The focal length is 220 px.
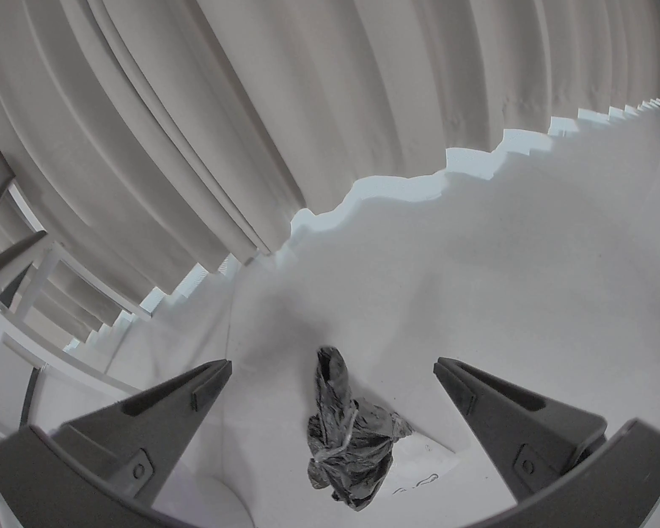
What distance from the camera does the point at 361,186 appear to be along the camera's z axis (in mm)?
567

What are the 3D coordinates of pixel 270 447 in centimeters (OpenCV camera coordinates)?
(-8.3, 26.3, 25.3)

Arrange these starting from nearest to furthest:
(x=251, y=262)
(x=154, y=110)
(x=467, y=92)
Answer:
(x=154, y=110) → (x=467, y=92) → (x=251, y=262)

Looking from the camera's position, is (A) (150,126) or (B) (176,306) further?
(B) (176,306)

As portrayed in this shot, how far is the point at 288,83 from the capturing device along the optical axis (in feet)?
1.013

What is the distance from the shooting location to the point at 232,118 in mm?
337

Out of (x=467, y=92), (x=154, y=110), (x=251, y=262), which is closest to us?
(x=154, y=110)

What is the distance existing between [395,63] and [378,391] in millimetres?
511

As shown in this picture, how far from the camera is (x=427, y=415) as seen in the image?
21.7cm

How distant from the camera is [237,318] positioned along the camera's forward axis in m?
0.440

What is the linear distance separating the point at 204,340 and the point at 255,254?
0.810 ft

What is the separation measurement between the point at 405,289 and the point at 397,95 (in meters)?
0.347

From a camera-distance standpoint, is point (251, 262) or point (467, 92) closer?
point (467, 92)

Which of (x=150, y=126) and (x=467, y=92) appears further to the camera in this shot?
(x=467, y=92)

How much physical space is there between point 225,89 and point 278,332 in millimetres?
457

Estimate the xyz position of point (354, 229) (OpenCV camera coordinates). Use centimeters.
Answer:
(5.4, -7.6, 47.4)

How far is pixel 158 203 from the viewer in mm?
396

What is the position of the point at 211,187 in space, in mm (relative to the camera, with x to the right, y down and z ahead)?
(-224, -143, 370)

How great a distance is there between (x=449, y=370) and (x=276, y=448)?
11.80 inches

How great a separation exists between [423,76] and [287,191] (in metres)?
0.367

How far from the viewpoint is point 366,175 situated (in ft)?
1.694

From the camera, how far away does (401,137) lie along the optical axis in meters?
0.397

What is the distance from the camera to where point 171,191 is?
0.414m
